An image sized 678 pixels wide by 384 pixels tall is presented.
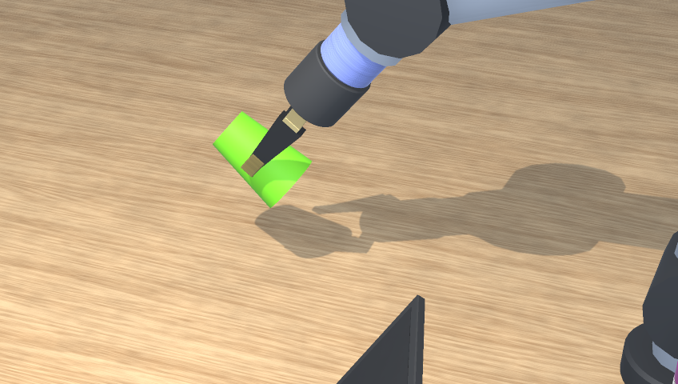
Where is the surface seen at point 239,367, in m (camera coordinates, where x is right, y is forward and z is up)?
(-0.103, 1.120, -0.181)

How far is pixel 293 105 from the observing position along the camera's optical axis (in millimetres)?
1139

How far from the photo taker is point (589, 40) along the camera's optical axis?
1926 mm

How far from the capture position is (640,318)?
1211 millimetres

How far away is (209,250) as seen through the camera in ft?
4.293

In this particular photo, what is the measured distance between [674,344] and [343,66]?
1.385 ft

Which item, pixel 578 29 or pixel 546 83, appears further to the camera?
pixel 578 29

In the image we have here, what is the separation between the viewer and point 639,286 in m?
1.265

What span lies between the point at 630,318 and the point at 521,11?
1.311 ft

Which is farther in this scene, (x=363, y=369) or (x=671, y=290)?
(x=671, y=290)

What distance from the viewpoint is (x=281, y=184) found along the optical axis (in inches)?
47.22

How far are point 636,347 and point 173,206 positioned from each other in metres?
0.608

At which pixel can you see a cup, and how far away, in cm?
(272, 172), 119.9 cm

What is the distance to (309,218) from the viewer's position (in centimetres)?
138.0

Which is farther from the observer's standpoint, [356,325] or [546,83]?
[546,83]

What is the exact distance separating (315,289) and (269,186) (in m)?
0.134

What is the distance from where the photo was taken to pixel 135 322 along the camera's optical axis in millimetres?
1183

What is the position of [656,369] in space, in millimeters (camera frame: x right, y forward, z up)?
(316, 1078, -176)
